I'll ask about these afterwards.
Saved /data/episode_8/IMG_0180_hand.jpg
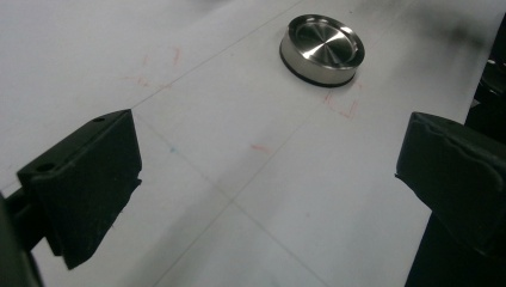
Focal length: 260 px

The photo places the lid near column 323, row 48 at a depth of 0.225 m.
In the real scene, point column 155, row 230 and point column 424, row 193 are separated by 0.126 m, point to point.
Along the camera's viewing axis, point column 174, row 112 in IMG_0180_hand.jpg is 0.180 m out.
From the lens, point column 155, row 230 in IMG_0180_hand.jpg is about 0.141 m away.
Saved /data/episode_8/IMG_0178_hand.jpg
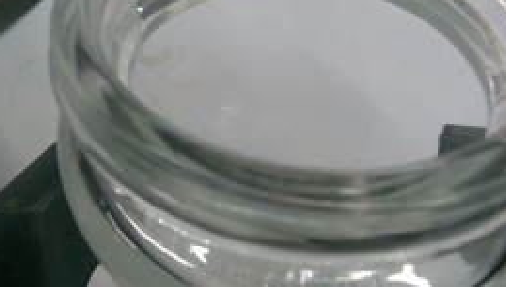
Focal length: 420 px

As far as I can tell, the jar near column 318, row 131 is 0.217 m from the camera.
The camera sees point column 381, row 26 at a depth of 0.266 m.
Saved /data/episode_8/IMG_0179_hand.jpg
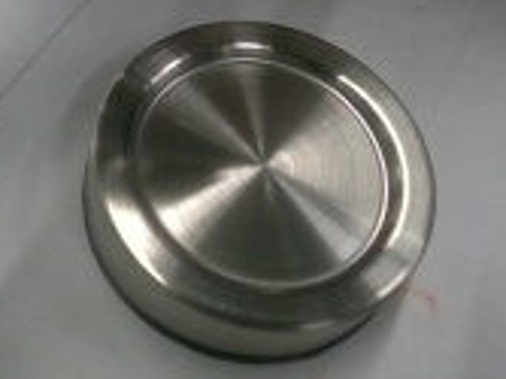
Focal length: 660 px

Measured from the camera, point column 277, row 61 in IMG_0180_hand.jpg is 0.228 m away.
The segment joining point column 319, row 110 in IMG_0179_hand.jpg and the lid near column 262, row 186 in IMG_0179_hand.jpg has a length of 0.024 m.
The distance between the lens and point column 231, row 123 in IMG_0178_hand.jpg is 0.217 m.
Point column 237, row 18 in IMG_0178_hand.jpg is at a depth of 0.262 m.
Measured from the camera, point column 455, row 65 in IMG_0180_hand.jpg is 0.286 m away.
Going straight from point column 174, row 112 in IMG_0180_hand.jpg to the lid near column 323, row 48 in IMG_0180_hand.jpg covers 0.138 m.
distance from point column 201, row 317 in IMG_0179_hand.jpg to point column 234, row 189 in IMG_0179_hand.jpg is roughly 0.027 m
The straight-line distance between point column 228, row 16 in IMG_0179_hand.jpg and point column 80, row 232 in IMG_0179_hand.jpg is 0.074 m.
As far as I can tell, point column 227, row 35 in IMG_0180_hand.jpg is 0.233 m from the camera.
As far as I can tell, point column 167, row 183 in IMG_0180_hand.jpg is 0.155 m from the camera.
